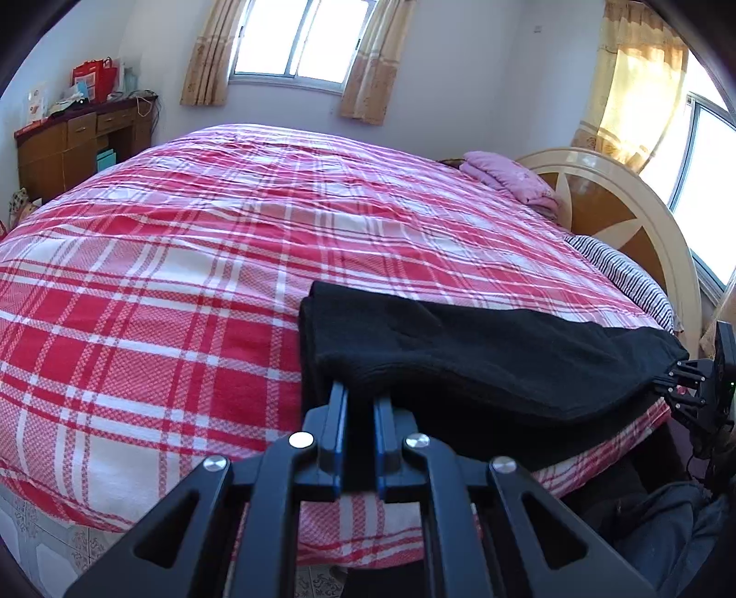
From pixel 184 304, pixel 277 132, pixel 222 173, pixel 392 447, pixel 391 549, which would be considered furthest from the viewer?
pixel 277 132

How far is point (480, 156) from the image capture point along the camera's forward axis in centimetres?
135.2

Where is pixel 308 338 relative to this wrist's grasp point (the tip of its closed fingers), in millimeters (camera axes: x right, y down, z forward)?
(-29, -21, 32)

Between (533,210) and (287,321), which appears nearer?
(287,321)

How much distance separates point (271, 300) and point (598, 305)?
582 mm

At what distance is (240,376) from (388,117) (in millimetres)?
2381

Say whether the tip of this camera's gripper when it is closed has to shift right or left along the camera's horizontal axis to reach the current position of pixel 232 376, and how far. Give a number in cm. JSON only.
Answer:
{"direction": "left", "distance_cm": 7.3}

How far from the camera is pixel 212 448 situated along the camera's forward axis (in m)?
0.114

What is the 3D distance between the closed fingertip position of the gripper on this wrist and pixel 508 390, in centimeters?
8.1

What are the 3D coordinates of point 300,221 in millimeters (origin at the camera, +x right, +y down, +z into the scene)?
(-70, -111, 319)

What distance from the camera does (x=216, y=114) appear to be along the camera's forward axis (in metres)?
1.577

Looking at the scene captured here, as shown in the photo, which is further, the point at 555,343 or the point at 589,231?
the point at 589,231

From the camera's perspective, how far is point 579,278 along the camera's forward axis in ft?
1.826

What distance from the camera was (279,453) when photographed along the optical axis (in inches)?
2.71

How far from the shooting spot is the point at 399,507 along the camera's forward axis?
0.420 feet

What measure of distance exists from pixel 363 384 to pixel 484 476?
0.055 metres

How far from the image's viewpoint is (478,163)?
134.9 centimetres

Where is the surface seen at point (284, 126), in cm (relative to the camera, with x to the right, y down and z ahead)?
(-58.2, -147.2, 179.8)

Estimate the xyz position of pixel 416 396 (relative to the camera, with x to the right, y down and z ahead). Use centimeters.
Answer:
(2.5, 3.6, 11.8)

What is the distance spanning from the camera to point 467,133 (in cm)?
200.0

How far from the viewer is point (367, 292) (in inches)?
7.97

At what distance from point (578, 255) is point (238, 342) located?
3.555 feet

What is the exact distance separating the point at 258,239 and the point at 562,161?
1837 millimetres

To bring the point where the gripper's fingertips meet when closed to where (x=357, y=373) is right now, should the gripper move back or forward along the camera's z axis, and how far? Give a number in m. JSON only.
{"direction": "back", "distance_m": 0.025}

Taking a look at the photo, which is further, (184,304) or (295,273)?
(295,273)

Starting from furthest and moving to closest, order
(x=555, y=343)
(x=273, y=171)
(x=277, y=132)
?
(x=277, y=132) → (x=273, y=171) → (x=555, y=343)

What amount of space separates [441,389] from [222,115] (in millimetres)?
2436
